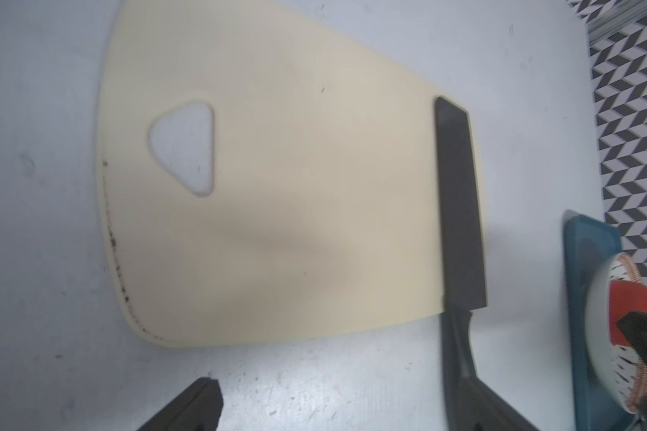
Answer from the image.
How far apart are the fingertips and the cutting board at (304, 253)?
1. 6.0 inches
2. 3.1 inches
2
